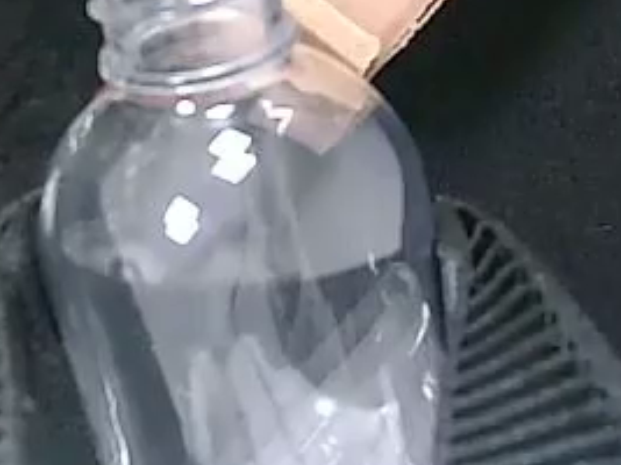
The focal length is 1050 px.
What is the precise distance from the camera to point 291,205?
0.112 m

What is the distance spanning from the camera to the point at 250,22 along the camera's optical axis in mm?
111

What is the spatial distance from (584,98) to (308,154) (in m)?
0.158

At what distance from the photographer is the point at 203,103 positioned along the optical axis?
0.368 feet

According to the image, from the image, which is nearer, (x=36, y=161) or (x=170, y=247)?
(x=170, y=247)

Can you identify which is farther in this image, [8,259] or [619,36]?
[619,36]

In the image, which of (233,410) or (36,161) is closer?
(233,410)

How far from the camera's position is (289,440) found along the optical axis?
0.115 meters

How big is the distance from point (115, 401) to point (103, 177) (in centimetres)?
2.4

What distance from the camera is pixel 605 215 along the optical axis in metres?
0.251

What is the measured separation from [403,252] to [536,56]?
0.496 ft

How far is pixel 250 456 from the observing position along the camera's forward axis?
0.379 ft

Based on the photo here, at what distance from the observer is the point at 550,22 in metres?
0.256

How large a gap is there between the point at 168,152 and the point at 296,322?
0.074ft

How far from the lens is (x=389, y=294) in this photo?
116 millimetres

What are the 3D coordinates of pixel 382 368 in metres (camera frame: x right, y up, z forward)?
(0.008, -0.014, 0.116)

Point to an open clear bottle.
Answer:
(229, 159)

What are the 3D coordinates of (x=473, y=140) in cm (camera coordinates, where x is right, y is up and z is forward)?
(3.8, 2.2, 24.9)
